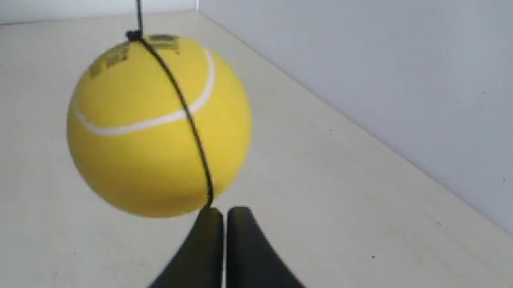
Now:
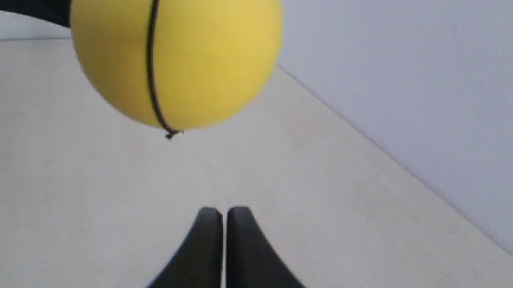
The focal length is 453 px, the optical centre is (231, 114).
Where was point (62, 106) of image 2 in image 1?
[22, 89]
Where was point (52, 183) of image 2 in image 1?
[19, 161]
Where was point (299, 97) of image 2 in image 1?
[257, 66]
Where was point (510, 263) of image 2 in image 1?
[451, 198]
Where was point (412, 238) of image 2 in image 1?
[362, 184]
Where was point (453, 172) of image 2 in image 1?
[399, 122]
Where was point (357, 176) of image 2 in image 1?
[313, 134]
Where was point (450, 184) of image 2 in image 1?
[397, 134]
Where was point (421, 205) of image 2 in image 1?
[371, 155]
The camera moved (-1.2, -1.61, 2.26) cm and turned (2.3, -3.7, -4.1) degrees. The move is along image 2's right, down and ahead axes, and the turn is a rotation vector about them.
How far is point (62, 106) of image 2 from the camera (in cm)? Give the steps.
Match in image 1: (22, 89)
Lens distortion: small
Without the rotation = (22, 89) rotated by (-2.3, 3.7, 4.1) degrees = (58, 94)
Parallax in y = 94 − 106 = -12 px
Pixels from centre = 94 − 114 = -20 px
Depth = (focal length × move down − pixels from centre × move ahead) ÷ parallax = (453 × (-1.61) − (-20) × 2.26) ÷ (-12) = (-729.33 − (-45.2)) ÷ (-12) = -684.13 ÷ (-12) = 57.0 cm
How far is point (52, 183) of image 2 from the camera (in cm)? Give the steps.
Match in image 1: (19, 161)
Lens distortion: small
Without the rotation = (19, 161) rotated by (-2.3, 3.7, 4.1) degrees = (49, 164)
Parallax in y = 164 − 183 = -19 px
Pixels from centre = 164 − 114 = 50 px
Depth = (focal length × move down − pixels from centre × move ahead) ÷ parallax = (453 × (-1.61) − 50 × 2.26) ÷ (-19) = (-729.33 − 113) ÷ (-19) = -842.33 ÷ (-19) = 44.3 cm
